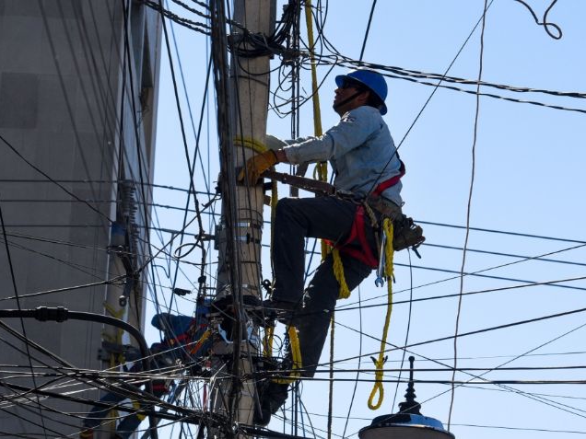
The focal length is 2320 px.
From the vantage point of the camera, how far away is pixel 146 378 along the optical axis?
12204 millimetres

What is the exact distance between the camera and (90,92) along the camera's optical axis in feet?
80.9

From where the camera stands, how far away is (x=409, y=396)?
13.3m

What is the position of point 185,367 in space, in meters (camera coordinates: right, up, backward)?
(-0.59, -0.82, -12.82)

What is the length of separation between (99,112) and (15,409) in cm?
407

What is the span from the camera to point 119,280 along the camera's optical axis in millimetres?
18689

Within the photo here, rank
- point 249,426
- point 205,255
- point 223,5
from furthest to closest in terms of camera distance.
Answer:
point 205,255 > point 249,426 > point 223,5

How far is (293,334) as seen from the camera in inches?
583

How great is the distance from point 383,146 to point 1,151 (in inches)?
376

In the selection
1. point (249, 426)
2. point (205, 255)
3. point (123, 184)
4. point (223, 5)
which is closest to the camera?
point (223, 5)

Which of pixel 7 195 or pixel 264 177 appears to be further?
pixel 7 195

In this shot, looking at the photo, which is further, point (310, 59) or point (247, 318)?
point (310, 59)

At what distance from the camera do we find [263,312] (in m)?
14.2

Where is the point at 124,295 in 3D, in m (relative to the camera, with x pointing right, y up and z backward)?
(-1.53, -0.69, -21.07)

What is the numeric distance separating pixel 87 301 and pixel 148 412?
11.1 m

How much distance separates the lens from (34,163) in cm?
2399

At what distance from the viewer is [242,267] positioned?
48.0 ft

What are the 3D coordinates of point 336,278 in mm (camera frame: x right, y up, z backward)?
(282, -380, -14947)

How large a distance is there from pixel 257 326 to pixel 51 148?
10089 millimetres

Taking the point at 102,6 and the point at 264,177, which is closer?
the point at 264,177

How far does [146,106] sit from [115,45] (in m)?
8.43

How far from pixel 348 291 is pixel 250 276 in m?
0.69

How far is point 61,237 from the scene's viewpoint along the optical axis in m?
23.4
